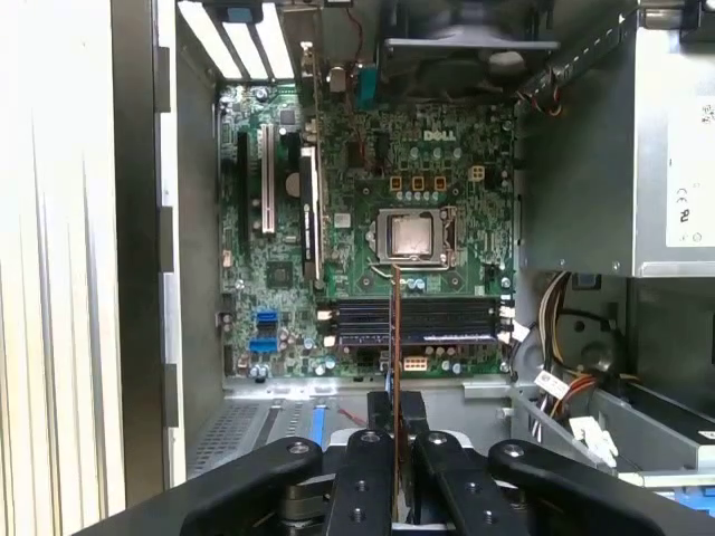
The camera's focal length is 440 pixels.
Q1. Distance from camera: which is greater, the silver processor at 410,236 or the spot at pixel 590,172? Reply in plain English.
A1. The silver processor at 410,236 is more distant.

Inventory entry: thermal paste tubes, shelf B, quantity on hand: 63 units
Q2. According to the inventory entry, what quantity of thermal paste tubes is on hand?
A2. 63 units

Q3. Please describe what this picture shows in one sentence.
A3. The picture shows the inside of an open computer case with a green circuit board, while a black gripper in the foreground holds a thin item edge-on above it.

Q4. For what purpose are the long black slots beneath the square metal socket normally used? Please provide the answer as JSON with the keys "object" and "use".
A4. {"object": "memory slots", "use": "holding RAM modules"}

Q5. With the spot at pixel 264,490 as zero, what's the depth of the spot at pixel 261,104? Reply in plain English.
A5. 26.7 cm behind.

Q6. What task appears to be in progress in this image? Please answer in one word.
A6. Assembly

